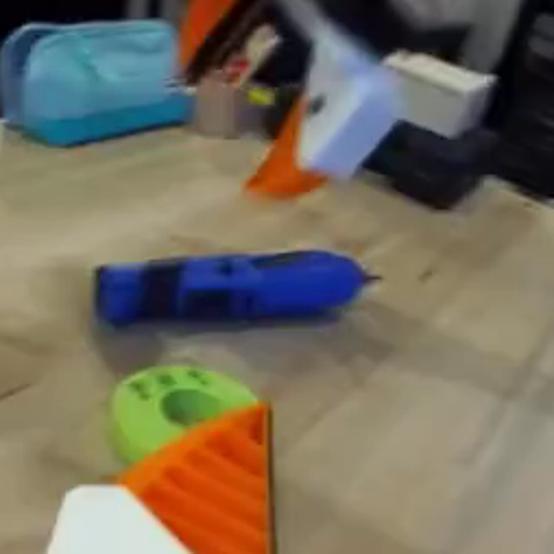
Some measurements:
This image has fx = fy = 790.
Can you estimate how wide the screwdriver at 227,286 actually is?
0.045 m

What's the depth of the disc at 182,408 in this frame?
0.443 m

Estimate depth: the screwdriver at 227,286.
0.522 m

